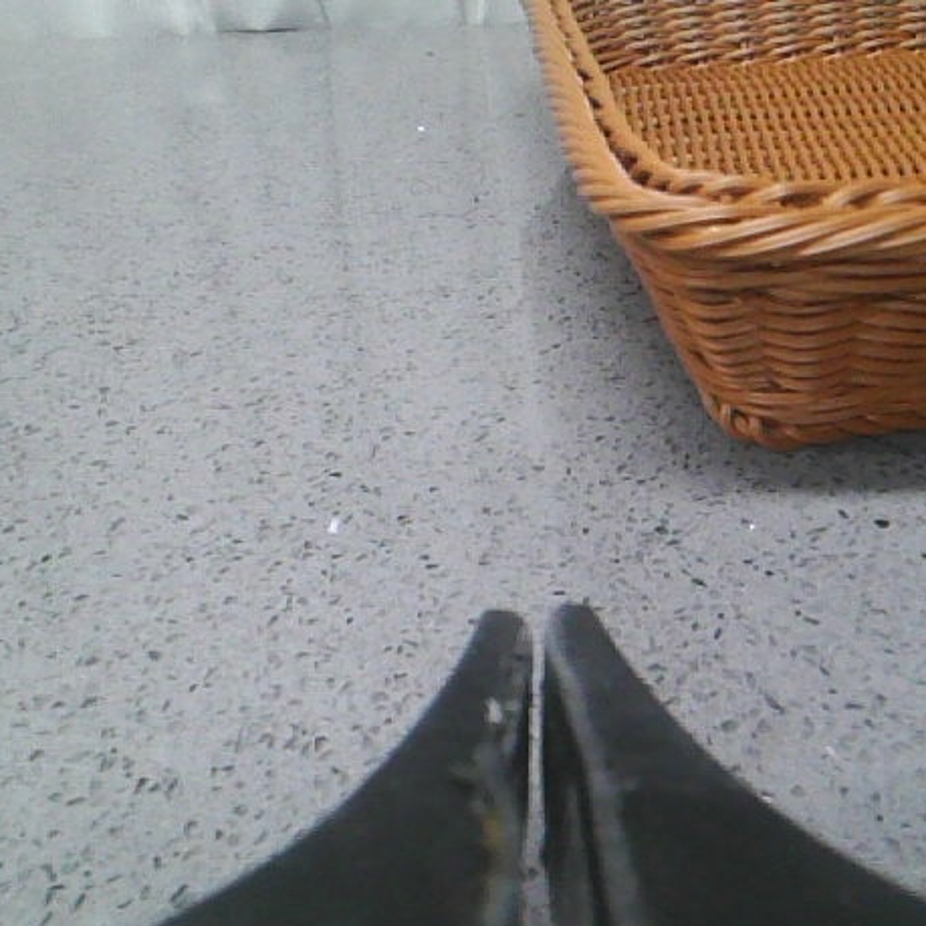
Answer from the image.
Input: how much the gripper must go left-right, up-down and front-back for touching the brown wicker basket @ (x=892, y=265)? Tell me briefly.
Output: The fingertips need to go 6.4cm right, 4.0cm up and 7.3cm forward.
